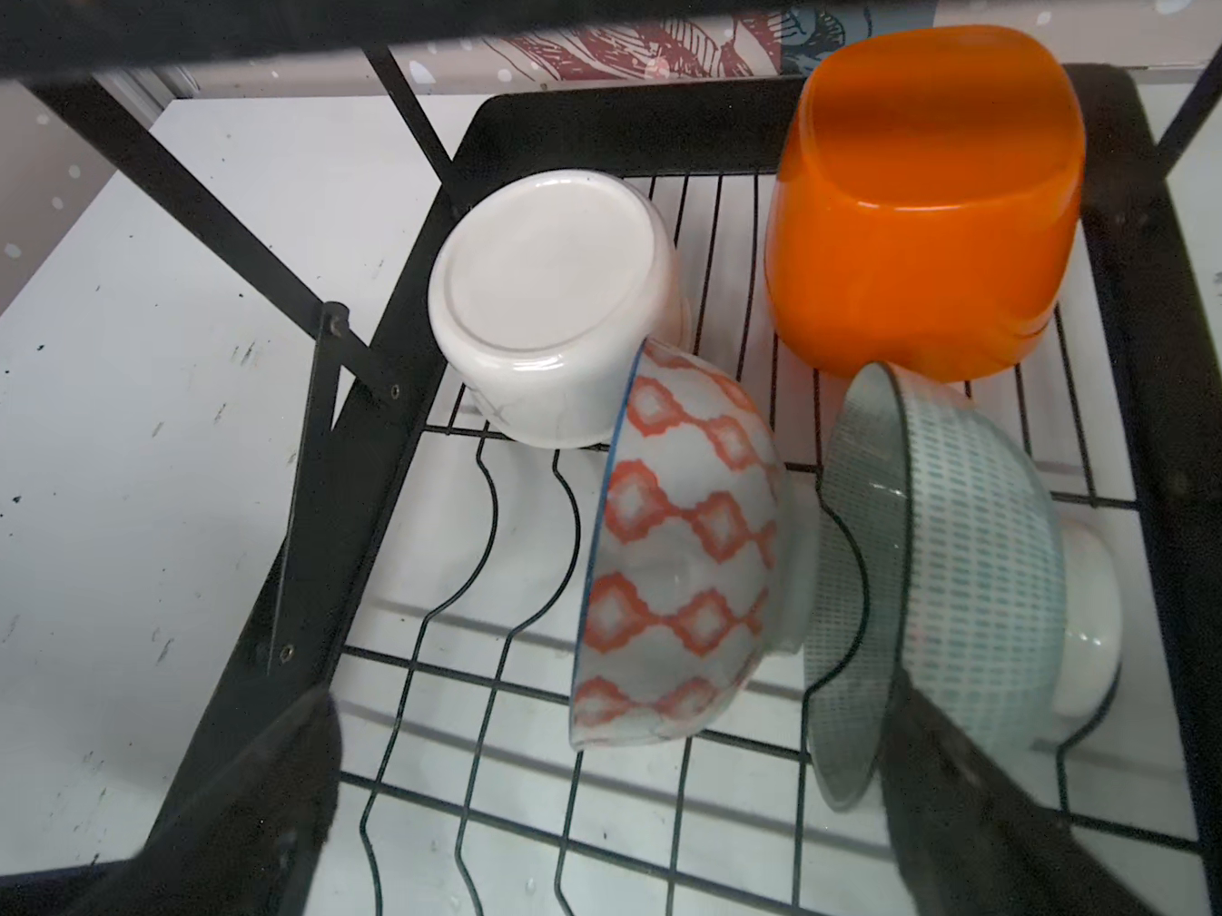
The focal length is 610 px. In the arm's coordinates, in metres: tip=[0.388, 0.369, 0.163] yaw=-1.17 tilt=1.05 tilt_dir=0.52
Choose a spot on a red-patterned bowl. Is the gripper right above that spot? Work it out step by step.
Red-patterned bowl: pixel (690, 550)
Going straight down, the gripper lands at: (665, 744)
Error right in the image: about 0.013 m
Error up in the image: about 0.035 m
Image right, in the arm's axes = (cos(yaw), sin(yaw)) = (cos(-1.17), sin(-1.17)) = (0.390, -0.921)
Image up, in the arm's axes = (-sin(yaw), cos(yaw)) = (0.921, 0.390)
Move = error right * image right + error up * image up = 0.013 * (0.390, -0.921) + 0.035 * (0.921, 0.390) = (0.037, 0.002) m
New position = tip + move = (0.388, 0.369) + (0.037, 0.002) = (0.425, 0.371) m
Length of the move = sqrt(0.037^2 + 0.002^2) = 0.037 m
Lined up (within 0.02 m)? 0.037 >= 0.02, so no
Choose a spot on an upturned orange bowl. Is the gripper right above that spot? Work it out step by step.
Upturned orange bowl: pixel (924, 212)
Going straight down, the gripper lands at: (665, 744)
Error right in the image: about 0.090 m
Error up in the image: about 0.128 m
Image right, in the arm's axes = (cos(yaw), sin(yaw)) = (cos(-1.17), sin(-1.17)) = (0.390, -0.921)
Image up, in the arm's axes = (-sin(yaw), cos(yaw)) = (0.921, 0.390)
Move = error right * image right + error up * image up = 0.090 * (0.390, -0.921) + 0.128 * (0.921, 0.390) = (0.153, -0.033) m
New position = tip + move = (0.388, 0.369) + (0.153, -0.033) = (0.541, 0.336) m
Length of the move = sqrt(0.153^2 + (-0.033)^2) = 0.157 m
Lined up (within 0.02 m)? 0.157 >= 0.02, so no
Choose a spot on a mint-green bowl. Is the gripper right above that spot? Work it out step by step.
Mint-green bowl: pixel (972, 550)
Going straight down, the gripper lands at: (665, 744)
Error right in the image: about 0.070 m
Error up in the image: about 0.030 m
Image right, in the arm's axes = (cos(yaw), sin(yaw)) = (cos(-1.17), sin(-1.17)) = (0.390, -0.921)
Image up, in the arm's axes = (-sin(yaw), cos(yaw)) = (0.921, 0.390)
Move = error right * image right + error up * image up = 0.070 * (0.390, -0.921) + 0.030 * (0.921, 0.390) = (0.055, -0.053) m
New position = tip + move = (0.388, 0.369) + (0.055, -0.053) = (0.443, 0.316) m
Length of the move = sqrt(0.055^2 + (-0.053)^2) = 0.076 m
Lined up (within 0.02 m)? 0.076 >= 0.02, so no
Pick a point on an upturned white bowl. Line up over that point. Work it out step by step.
Upturned white bowl: pixel (546, 303)
Going straight down, the gripper lands at: (665, 744)
Error right in the image: about -0.037 m
Error up in the image: about 0.137 m
Image right, in the arm's axes = (cos(yaw), sin(yaw)) = (cos(-1.17), sin(-1.17)) = (0.390, -0.921)
Image up, in the arm's axes = (-sin(yaw), cos(yaw)) = (0.921, 0.390)
Move = error right * image right + error up * image up = -0.037 * (0.390, -0.921) + 0.137 * (0.921, 0.390) = (0.112, 0.088) m
New position = tip + move = (0.388, 0.369) + (0.112, 0.088) = (0.500, 0.457) m
Length of the move = sqrt(0.112^2 + 0.088^2) = 0.142 m
Lined up before moving (within 0.02 m)? 0.142 >= 0.02, so no
